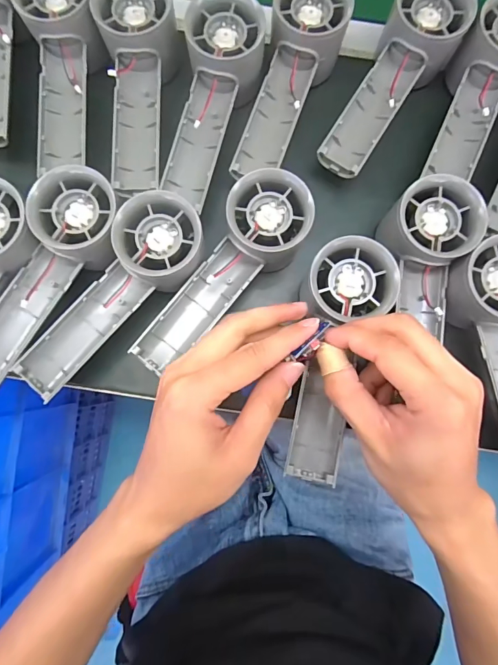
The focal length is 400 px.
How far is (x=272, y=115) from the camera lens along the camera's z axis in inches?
11.81

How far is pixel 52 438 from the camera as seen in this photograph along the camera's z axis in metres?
0.661

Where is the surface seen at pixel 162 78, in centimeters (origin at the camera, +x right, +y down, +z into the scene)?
(-6.7, -19.7, 29.9)

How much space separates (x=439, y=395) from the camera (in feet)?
0.656

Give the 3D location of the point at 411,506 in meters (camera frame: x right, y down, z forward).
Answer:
(0.092, 0.098, 0.229)

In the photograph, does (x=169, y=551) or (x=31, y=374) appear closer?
(x=31, y=374)

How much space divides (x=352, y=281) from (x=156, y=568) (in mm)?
359

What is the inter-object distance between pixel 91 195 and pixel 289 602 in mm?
365

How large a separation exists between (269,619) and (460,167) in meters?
0.384

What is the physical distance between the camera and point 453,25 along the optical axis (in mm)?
286

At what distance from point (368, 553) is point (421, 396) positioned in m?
0.277

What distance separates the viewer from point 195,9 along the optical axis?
268mm

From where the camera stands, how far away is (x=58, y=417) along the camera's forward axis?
675 mm

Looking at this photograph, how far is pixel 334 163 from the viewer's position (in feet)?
0.962

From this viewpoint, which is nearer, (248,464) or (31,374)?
(248,464)

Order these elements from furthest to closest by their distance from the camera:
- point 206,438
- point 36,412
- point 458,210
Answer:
point 36,412, point 458,210, point 206,438

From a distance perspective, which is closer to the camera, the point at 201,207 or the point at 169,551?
the point at 201,207

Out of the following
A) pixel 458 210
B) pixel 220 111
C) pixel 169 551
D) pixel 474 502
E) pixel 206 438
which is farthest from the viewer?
pixel 169 551

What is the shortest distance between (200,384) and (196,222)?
11.1 cm

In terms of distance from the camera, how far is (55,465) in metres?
0.673

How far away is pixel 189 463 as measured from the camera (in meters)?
0.212

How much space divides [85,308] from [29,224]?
0.064 m

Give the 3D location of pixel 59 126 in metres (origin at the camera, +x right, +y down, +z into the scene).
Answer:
(-0.144, -0.157, 0.295)
